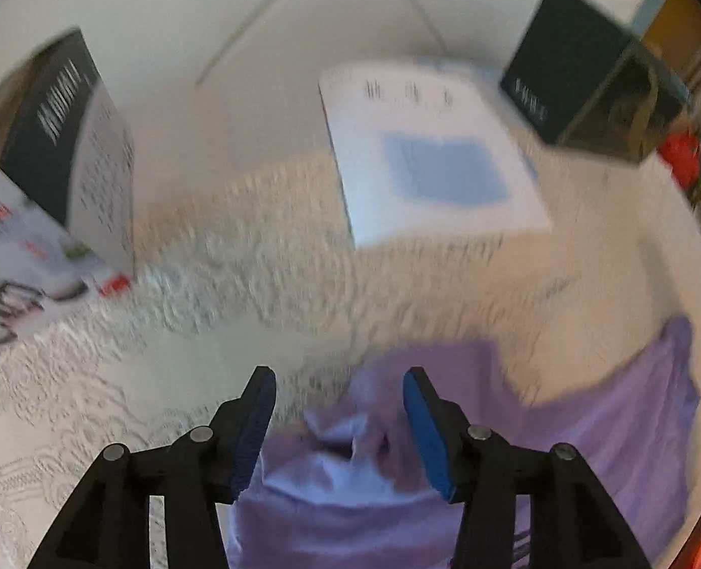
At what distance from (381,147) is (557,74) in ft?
0.752

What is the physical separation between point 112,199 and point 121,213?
13 mm

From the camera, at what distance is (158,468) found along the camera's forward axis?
60 millimetres

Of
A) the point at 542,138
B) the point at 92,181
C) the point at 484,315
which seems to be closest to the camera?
the point at 92,181

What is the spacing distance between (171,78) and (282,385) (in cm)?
30.5

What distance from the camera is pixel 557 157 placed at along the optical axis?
227mm

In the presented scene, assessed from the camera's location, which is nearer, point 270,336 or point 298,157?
point 270,336

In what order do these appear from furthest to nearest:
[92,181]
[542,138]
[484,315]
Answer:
[542,138] > [484,315] > [92,181]

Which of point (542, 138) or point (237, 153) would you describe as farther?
point (542, 138)

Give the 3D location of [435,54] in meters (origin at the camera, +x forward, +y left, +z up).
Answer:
(0.266, -0.096, 0.254)

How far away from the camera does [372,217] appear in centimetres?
18.2

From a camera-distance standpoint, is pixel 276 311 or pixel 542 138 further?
pixel 542 138

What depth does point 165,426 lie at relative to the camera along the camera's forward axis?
13.3 centimetres

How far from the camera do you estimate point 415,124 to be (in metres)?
0.203

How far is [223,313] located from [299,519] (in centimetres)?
11.8

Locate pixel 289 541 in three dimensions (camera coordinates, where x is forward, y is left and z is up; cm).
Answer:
(11.9, 3.0, -13.2)

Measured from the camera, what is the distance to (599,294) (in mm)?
185

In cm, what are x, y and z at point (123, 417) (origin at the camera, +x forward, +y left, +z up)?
(13.0, 12.8, -7.4)

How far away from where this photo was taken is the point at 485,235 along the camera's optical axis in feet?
0.614

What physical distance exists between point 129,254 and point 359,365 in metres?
0.152

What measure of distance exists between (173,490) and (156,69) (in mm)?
377

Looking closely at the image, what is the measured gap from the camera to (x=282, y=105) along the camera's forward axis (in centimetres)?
21.1

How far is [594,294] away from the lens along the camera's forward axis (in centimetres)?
18.4
